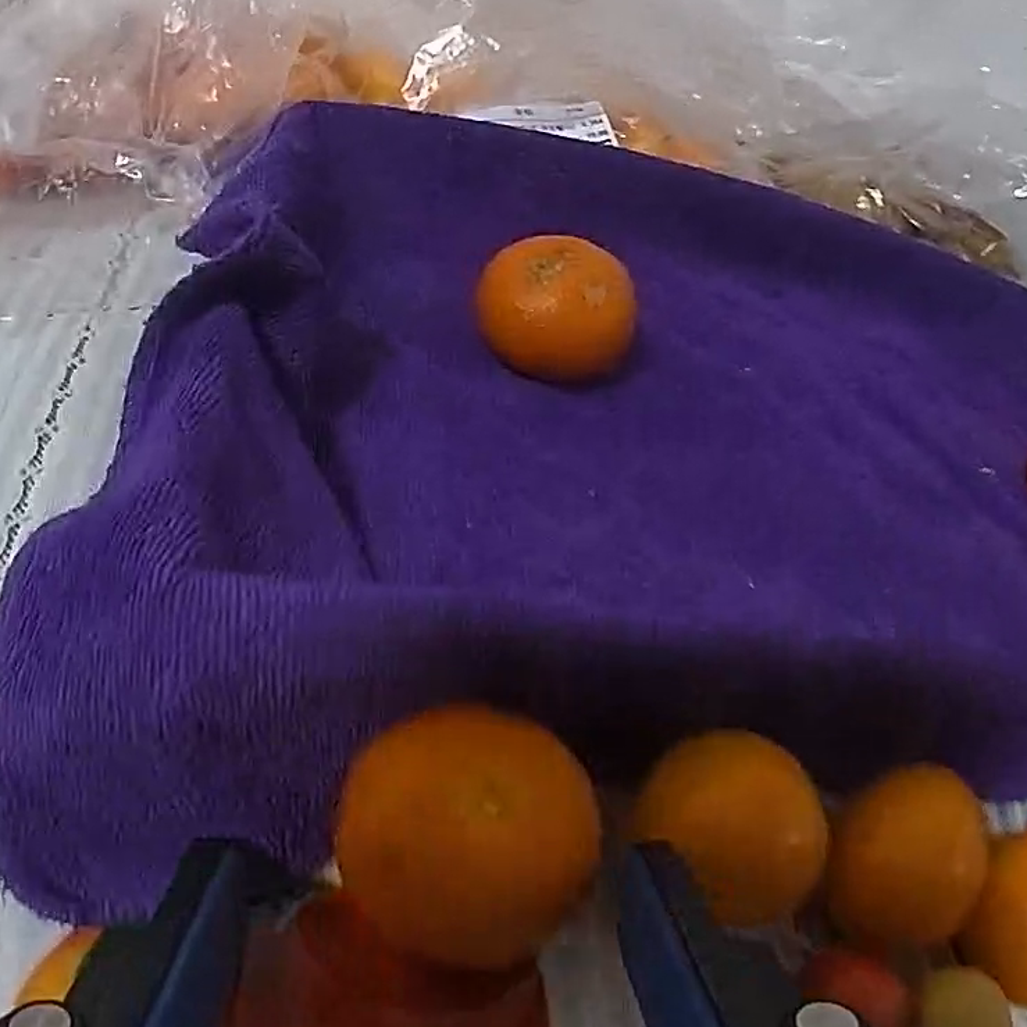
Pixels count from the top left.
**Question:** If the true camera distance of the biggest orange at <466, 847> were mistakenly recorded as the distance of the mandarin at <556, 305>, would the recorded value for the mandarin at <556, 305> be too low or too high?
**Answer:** Too low

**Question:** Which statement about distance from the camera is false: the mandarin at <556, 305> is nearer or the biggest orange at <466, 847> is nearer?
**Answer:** The mandarin is nearer

